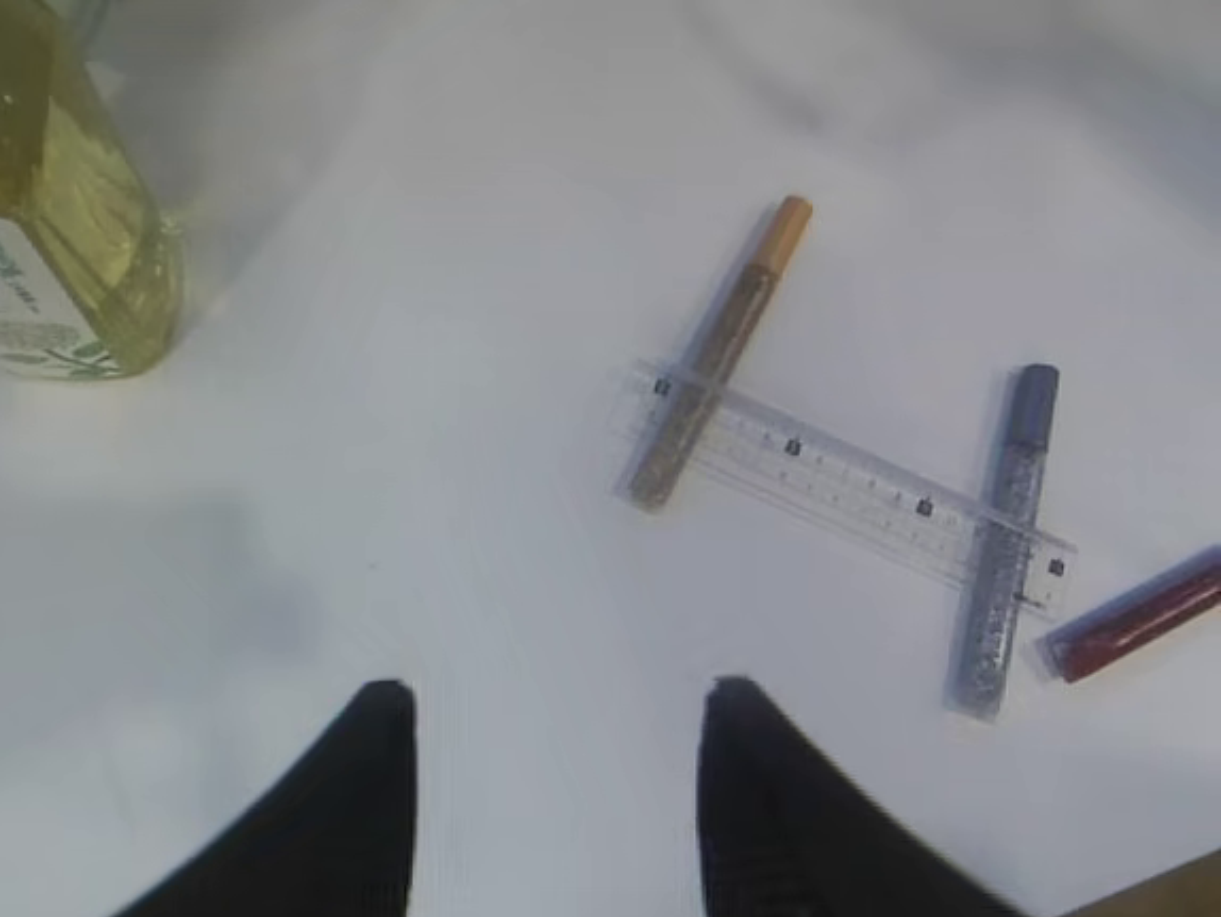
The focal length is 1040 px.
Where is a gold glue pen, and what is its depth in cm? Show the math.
Location: (717, 352)
Edges: (638, 506), (791, 197)
Size in pixels = √((791 - 638)² + (506 - 197)²) = 345 px
Real size ≈ 13.1 cm
Distance = focal length × real size / size in pixels = 1040 × 13.1 / 345 = 39.5 cm
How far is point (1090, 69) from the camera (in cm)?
42.4
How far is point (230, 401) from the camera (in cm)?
35.3
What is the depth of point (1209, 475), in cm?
39.0
